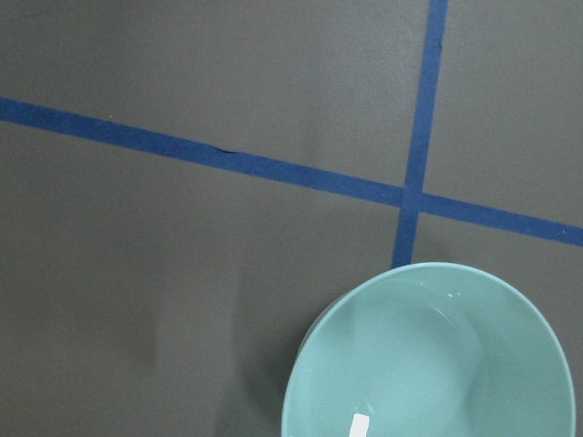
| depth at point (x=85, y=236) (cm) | 19.0 |
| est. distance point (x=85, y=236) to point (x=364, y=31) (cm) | 16.7 |
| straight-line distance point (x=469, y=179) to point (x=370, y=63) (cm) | 7.8 |
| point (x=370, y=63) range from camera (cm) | 21.3 |
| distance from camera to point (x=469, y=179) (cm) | 21.8 |
